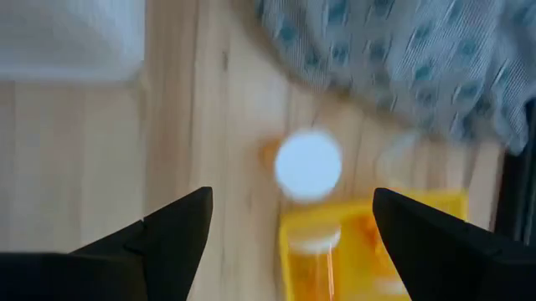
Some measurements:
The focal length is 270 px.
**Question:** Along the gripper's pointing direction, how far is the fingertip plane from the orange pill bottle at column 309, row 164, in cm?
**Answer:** Roughly 6.4 cm.

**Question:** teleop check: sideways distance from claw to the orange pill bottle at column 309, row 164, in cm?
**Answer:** Right: 1.5 cm.

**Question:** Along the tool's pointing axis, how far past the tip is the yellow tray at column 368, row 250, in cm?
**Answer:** Roughly 10.6 cm.

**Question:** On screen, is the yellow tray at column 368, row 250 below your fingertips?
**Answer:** Yes.

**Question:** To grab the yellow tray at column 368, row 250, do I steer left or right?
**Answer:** Right.

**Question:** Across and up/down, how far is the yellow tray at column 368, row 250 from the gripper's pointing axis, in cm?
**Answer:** Right: 8.1 cm, down: 11.6 cm.

